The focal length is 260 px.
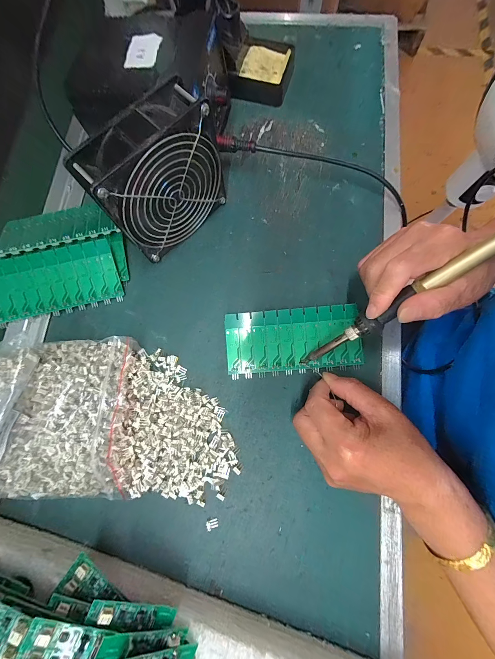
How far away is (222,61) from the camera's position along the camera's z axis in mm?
305

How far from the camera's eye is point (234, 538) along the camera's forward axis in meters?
0.24

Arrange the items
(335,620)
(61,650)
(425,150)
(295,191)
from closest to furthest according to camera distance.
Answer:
(61,650), (335,620), (295,191), (425,150)

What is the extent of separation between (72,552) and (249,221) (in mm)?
372

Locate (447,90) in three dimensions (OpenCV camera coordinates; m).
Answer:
(0.943, -1.128, 1.233)

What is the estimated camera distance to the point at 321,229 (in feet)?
1.00

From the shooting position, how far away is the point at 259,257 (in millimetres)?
304

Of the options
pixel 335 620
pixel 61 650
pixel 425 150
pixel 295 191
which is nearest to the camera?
pixel 61 650

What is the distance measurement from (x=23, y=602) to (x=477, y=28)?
8.048ft

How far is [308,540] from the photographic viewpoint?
0.24m

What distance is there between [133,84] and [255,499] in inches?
16.41

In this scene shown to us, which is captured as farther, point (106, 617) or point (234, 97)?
point (234, 97)

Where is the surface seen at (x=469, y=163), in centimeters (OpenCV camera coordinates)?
(48.0, -35.9, 56.4)

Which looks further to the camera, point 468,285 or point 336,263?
point 336,263

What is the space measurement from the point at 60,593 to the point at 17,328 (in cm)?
24.6

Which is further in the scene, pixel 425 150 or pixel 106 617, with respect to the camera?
pixel 425 150

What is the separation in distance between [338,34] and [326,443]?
0.53m

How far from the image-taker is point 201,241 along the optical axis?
30.8cm

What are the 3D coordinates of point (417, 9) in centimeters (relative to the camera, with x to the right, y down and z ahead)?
(75.8, -143.0, 116.8)

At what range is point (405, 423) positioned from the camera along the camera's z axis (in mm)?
204

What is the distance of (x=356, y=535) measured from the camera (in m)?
0.24

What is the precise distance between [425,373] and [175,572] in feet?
1.12

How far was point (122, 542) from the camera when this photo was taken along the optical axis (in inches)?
9.73
